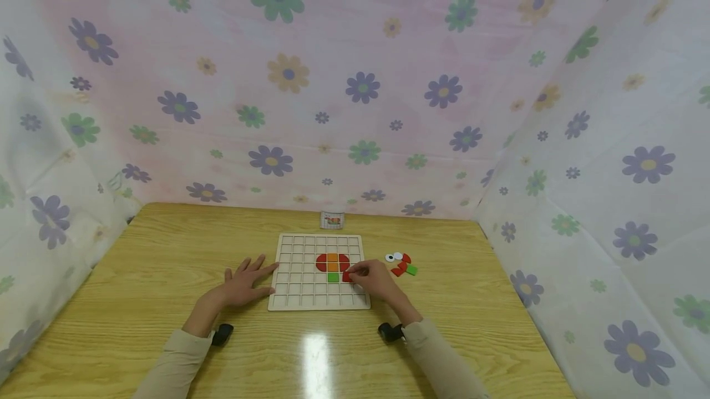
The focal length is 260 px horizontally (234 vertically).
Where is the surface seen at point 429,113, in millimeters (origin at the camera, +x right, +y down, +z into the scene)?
(164, -194, 528)

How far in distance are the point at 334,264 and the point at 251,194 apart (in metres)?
0.300

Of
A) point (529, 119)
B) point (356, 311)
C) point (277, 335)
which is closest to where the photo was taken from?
point (277, 335)

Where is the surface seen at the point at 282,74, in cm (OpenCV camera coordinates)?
(-11.3, -23.8, 44.6)

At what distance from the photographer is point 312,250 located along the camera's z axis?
67.4 centimetres

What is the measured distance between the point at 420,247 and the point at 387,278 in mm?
228

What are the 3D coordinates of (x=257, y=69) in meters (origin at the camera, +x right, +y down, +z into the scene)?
(-0.154, -0.244, 0.439)

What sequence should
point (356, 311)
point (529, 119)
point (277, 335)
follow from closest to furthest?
point (277, 335) < point (356, 311) < point (529, 119)

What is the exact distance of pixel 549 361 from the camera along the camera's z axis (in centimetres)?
54.9

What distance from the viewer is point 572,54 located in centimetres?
53.3

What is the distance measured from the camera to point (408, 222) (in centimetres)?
81.0

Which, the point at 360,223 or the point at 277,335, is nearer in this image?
the point at 277,335

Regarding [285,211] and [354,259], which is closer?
[354,259]

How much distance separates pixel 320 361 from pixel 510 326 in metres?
0.441

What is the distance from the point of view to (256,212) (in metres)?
0.755

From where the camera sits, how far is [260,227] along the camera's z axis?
709mm

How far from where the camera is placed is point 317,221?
2.478ft

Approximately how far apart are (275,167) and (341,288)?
35.0cm

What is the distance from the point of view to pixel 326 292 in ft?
1.958

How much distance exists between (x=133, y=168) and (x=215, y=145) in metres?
0.238

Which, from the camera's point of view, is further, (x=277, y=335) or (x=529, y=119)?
(x=529, y=119)

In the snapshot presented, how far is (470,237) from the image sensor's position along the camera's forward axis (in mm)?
794

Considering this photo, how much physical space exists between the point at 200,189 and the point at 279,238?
0.809 ft
